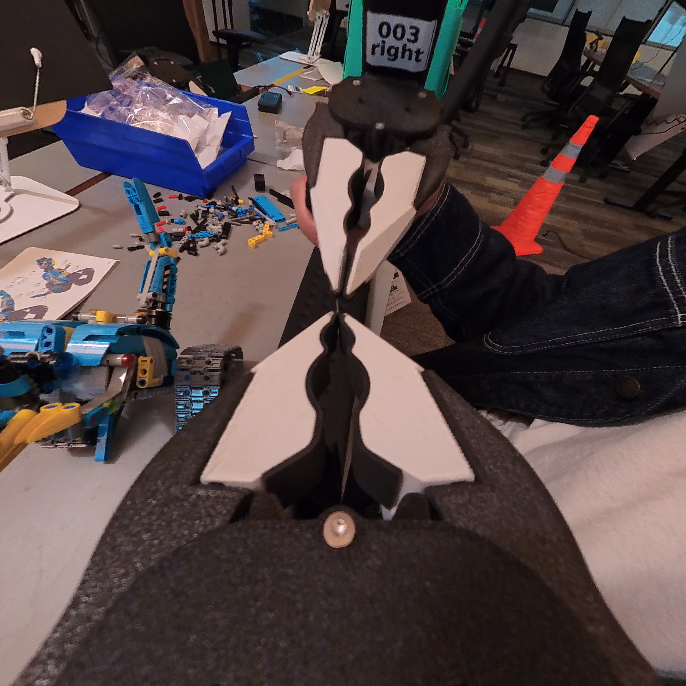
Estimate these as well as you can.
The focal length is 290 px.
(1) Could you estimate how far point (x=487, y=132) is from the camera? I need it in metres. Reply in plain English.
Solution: In this image, the depth of point (x=487, y=132) is roughly 3.332 m.
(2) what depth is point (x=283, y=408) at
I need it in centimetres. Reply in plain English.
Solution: The depth of point (x=283, y=408) is 8.1 cm.
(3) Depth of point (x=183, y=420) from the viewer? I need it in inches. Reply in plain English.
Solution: Seen from the camera, point (x=183, y=420) lies at a depth of 10.3 in.
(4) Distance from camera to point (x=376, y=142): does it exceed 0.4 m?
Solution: No
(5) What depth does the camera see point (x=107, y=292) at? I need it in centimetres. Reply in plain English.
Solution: The camera sees point (x=107, y=292) at a depth of 39.2 cm.
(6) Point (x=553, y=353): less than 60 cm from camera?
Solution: Yes
